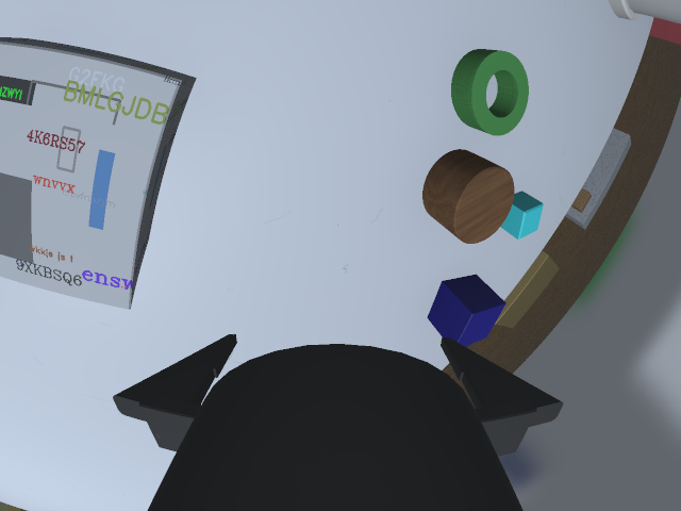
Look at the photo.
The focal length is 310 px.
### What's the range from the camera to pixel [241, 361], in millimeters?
Roughly 227 millimeters.

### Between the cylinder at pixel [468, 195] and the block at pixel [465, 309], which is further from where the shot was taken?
The block.

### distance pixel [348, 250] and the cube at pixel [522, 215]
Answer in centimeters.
Roughly 14.5 centimeters.

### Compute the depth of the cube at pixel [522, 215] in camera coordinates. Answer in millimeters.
Roughly 215 millimeters.

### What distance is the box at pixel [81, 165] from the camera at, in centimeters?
Roughly 6.8 centimeters.

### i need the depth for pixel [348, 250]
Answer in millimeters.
Roughly 204 millimeters.

